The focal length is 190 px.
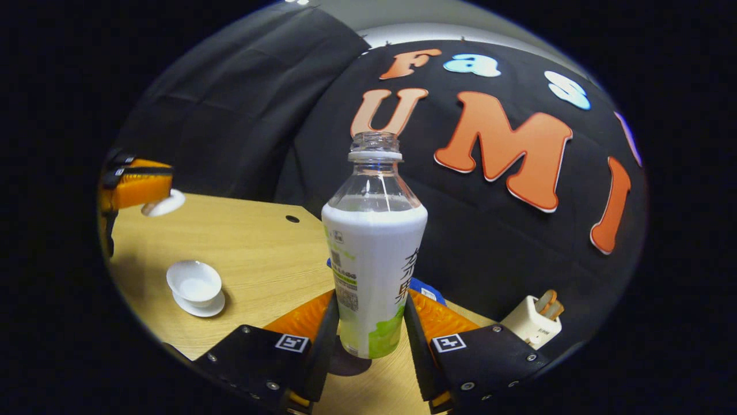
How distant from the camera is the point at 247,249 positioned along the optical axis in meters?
0.339

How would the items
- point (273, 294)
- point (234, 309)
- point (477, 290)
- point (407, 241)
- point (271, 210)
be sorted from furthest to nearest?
1. point (271, 210)
2. point (477, 290)
3. point (273, 294)
4. point (234, 309)
5. point (407, 241)

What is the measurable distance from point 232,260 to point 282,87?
0.928 metres

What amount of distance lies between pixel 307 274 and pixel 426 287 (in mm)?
292

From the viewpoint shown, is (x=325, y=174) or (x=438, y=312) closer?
(x=438, y=312)

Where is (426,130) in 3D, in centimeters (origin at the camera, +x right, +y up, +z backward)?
(16.5, 27.0, -47.0)

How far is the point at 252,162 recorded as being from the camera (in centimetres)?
75.9

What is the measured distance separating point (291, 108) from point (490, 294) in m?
1.127

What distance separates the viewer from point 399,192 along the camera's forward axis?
8.8cm

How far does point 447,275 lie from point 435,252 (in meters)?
0.076

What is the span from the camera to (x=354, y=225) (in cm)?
7.7

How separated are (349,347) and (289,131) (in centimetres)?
96.3

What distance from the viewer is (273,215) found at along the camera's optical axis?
23.25 inches

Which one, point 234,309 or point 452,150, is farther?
point 452,150

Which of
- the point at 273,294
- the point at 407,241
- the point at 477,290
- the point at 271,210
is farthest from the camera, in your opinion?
the point at 271,210

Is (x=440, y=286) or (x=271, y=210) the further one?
(x=271, y=210)

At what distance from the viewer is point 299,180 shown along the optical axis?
0.810 metres

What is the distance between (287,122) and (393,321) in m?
0.957

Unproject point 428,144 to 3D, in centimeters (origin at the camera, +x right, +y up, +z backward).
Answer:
(16.5, 21.5, -46.3)

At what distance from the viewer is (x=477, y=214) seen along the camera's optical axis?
0.373 metres

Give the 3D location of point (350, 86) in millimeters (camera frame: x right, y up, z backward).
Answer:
(-99, 729, -724)

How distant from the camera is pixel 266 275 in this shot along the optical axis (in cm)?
29.4

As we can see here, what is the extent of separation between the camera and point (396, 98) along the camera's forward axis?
0.550 m
